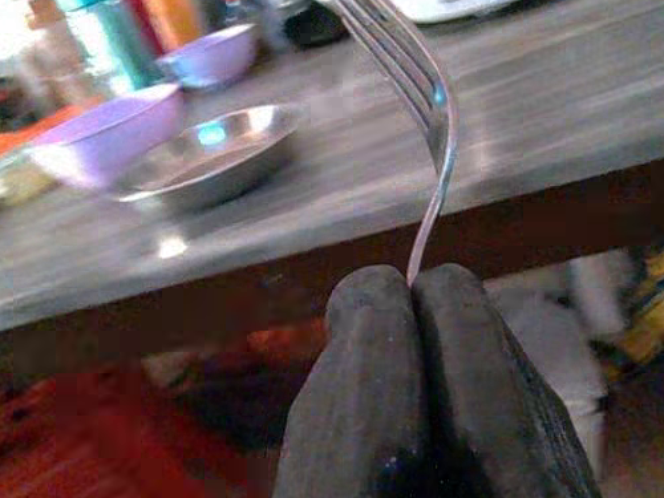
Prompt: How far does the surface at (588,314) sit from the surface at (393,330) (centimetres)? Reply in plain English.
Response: The distance separating the surface at (393,330) and the surface at (588,314) is roughly 85.5 cm.

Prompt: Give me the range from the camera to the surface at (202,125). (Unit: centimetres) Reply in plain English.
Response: The range from the camera to the surface at (202,125) is 46.5 cm.

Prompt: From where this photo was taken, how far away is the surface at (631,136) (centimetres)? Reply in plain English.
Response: In camera coordinates, the surface at (631,136) has a depth of 29.0 cm.

